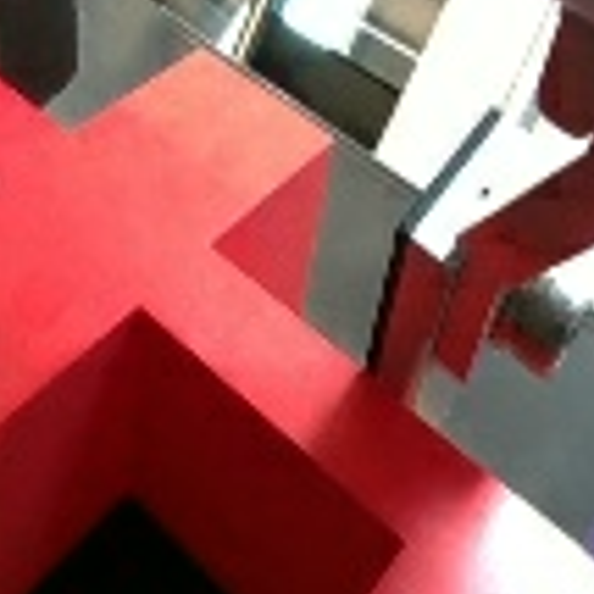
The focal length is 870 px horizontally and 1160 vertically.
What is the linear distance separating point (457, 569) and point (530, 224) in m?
0.030

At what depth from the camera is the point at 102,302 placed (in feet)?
0.385

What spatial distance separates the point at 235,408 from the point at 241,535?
0.016m

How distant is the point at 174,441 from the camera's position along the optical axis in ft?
0.406

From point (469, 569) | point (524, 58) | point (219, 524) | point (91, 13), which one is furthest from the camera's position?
point (524, 58)

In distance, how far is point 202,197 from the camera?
136 millimetres

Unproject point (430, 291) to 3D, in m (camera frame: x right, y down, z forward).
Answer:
(0.016, 0.000, 0.110)

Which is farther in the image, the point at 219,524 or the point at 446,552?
the point at 219,524

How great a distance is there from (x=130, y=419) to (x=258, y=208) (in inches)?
1.28

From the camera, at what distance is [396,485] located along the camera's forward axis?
0.108m

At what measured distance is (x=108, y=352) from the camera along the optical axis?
0.116 metres

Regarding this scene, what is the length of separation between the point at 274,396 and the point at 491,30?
2.005 ft

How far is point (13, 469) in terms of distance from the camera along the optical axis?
0.107 metres

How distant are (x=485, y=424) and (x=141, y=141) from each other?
0.450 metres

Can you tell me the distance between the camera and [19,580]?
11.7cm

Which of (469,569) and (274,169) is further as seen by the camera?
(274,169)

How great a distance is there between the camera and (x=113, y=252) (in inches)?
4.88

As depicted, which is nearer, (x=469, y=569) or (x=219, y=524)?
(x=469, y=569)

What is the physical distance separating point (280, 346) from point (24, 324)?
35mm

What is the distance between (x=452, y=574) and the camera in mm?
101

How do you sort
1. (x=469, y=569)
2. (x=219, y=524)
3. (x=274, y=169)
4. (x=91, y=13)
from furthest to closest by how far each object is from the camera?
(x=91, y=13) > (x=274, y=169) > (x=219, y=524) > (x=469, y=569)

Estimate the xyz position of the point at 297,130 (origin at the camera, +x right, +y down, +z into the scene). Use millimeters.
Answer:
(-1, -21, 153)

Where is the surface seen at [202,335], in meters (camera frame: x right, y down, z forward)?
(-0.013, 0.004, 0.118)
